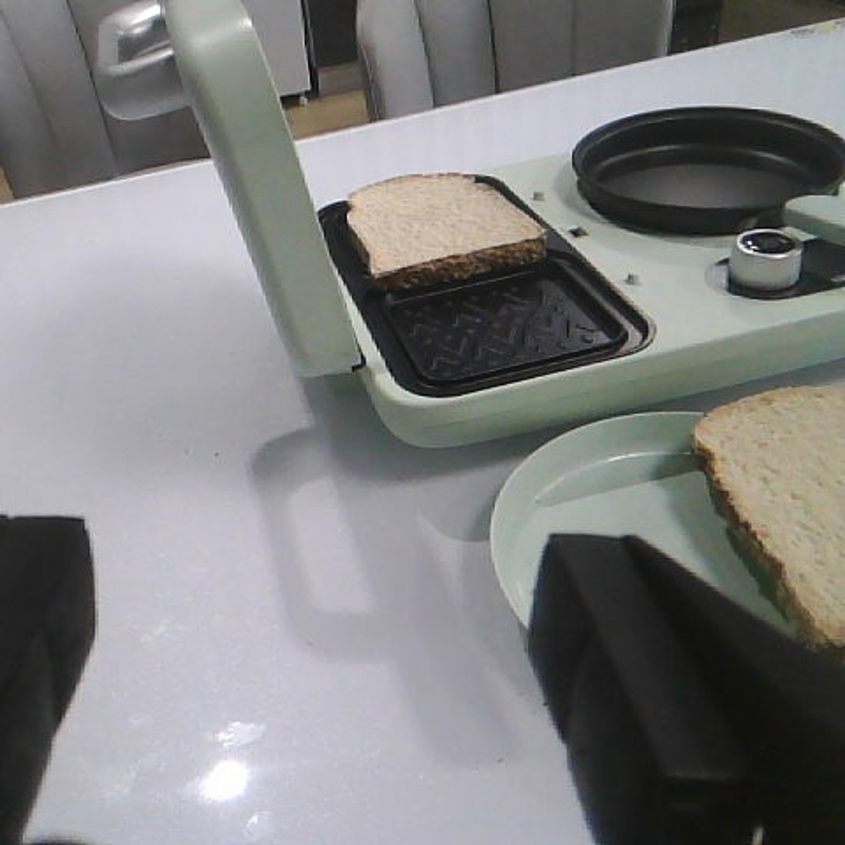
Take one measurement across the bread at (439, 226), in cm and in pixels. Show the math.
True size: about 10.6 cm
Edges: (354, 240), (524, 213)
Size in pixels = sqrt((524 - 354)^2 + (240 - 213)^2) = 172 px
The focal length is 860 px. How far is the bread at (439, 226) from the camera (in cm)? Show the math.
Distance from the camera = focal length * true size / size in pixels = 860 * 10.6 / 172 = 53.0 cm
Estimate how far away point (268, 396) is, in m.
0.54
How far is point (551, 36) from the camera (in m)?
1.34
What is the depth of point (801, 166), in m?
0.57
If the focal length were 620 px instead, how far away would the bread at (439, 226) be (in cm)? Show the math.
Distance from the camera = focal length * true size / size in pixels = 620 * 10.6 / 172 = 38.2 cm
